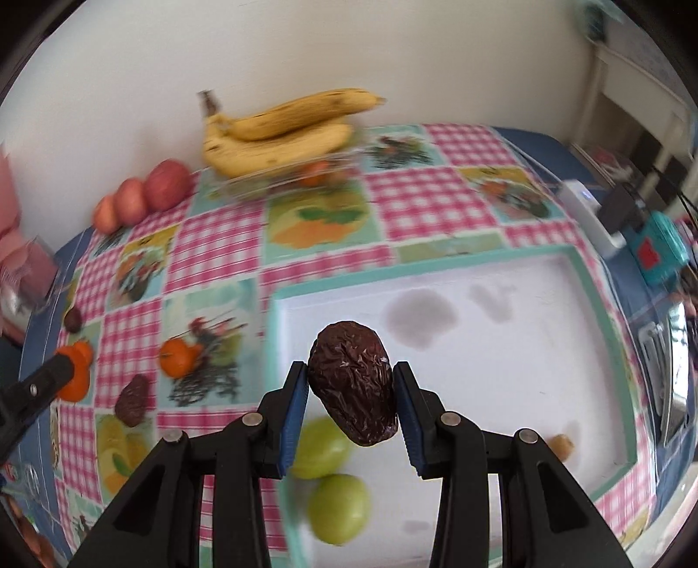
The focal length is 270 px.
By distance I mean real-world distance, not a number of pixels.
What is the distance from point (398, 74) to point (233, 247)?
34.1 centimetres

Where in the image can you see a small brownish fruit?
(563, 446)

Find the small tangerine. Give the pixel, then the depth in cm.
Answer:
[177,357], 18.7 cm

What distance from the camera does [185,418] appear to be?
18.6cm

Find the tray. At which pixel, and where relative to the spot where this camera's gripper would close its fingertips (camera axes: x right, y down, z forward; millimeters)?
[502,350], offset (122, 3, 57)

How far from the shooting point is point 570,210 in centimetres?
25.1

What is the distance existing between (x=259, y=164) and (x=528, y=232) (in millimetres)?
289

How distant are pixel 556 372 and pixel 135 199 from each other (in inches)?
21.96

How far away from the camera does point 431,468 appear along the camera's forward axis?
0.06 metres

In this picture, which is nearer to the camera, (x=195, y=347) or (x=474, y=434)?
(x=474, y=434)

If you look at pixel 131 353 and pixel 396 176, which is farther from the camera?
pixel 396 176

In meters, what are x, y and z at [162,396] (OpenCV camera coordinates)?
(-0.174, 0.090, 0.196)

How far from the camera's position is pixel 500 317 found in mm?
198

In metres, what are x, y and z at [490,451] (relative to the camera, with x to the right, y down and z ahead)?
(0.043, 0.045, 0.063)

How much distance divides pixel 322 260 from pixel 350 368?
15.3 cm

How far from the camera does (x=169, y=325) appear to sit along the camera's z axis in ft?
0.75

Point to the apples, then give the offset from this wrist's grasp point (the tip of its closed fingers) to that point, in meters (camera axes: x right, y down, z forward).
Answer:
(150,195), offset (-0.286, -0.188, 0.158)

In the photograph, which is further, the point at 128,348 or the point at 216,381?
the point at 128,348

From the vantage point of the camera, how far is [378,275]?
0.20m

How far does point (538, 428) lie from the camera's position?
15.3 cm

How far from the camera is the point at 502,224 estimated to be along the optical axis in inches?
9.35
